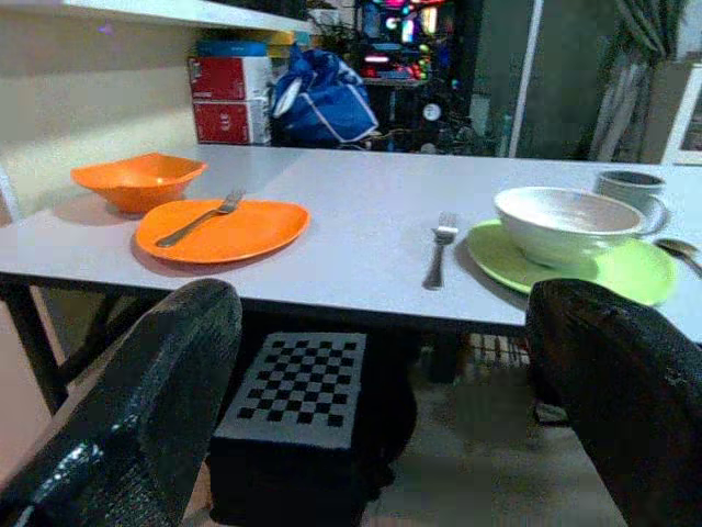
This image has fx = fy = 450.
(1) Where along the depth axis is the surface at <224, 317>, counting from the camera? [centimetres] Round it.
Solution: About 9 centimeters
(2) Can you tell how far the surface at <58, 329> is from the camera? [centimetres] Round it.
Solution: About 76 centimeters
(3) I want the depth gap: how far behind the surface at <81, 251> is the surface at <321, 361>? [centimetres] Round it.
Solution: About 50 centimeters
(4) What's the range from the camera to the surface at <83, 404>? [centimetres] Round it.
Solution: About 6 centimeters
(5) Where along the depth axis is the surface at <111, 171>, counting from the camera? [centimetres] Round it.
Solution: About 70 centimeters
(6) Report the depth value at the surface at <113, 165>. [centimetres] Round it.
Solution: About 71 centimeters
(7) Give the 3D distance separating the surface at <321, 361> and the surface at <83, 404>. [centimetres] Round it.
Solution: About 99 centimeters
